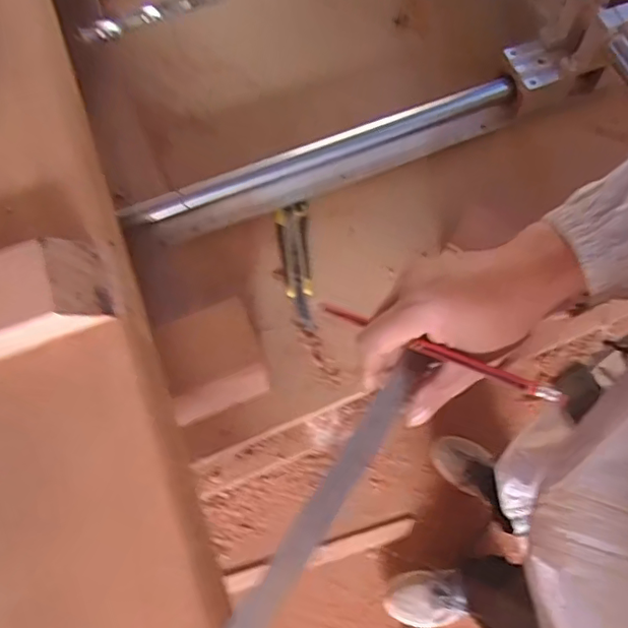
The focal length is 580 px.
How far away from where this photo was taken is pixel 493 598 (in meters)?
1.058

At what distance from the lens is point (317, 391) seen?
0.685 m

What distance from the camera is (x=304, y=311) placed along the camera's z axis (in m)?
0.714

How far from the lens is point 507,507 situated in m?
0.528

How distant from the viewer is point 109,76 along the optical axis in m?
0.808

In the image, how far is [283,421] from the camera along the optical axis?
681 mm

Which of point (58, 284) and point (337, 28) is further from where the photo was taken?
point (337, 28)

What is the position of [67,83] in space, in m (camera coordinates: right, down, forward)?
(-0.260, -0.243, 0.614)

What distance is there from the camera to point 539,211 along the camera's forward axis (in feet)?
2.660

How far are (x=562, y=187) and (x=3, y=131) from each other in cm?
69.6

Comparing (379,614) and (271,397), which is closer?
(271,397)

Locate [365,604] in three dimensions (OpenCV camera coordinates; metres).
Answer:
(0.117, 0.664, 1.329)

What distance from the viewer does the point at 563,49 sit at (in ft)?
2.510

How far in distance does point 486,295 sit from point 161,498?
289 mm

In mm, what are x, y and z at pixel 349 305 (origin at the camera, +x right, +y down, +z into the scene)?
(43, -11, 713)

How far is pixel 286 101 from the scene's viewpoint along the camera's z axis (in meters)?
0.873

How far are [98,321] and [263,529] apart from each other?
40.96 inches

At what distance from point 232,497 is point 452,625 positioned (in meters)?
0.569

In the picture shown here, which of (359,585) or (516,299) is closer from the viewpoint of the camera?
(516,299)

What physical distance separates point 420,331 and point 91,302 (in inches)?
11.03

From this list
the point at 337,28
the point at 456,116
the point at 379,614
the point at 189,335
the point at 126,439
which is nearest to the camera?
the point at 126,439

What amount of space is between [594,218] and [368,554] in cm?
116.8

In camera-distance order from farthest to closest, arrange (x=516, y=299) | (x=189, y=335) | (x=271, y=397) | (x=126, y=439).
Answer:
(x=271, y=397)
(x=189, y=335)
(x=126, y=439)
(x=516, y=299)
